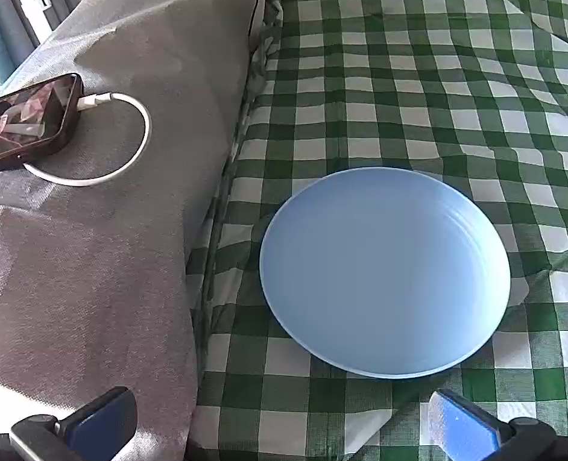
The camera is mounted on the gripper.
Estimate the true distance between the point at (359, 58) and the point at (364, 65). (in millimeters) Approx. 20 millimetres.
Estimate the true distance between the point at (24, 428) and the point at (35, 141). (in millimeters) Approx. 209 millimetres.
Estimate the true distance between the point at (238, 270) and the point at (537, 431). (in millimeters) Approx. 291 millimetres.
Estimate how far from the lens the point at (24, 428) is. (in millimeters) Approx. 80 millimetres.
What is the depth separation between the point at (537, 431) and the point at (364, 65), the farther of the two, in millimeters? Approx. 459 millimetres.
